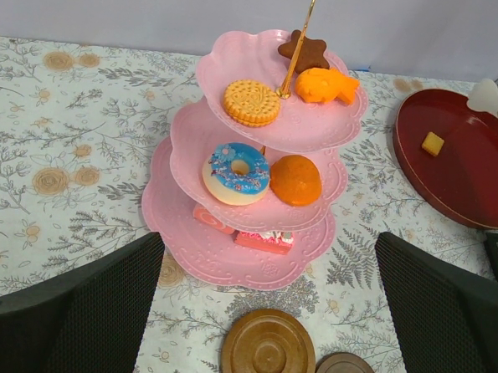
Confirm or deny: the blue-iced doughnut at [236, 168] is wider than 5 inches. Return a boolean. False
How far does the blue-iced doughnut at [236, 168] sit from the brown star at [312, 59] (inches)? 5.1 inches
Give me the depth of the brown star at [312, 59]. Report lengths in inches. 13.4 inches
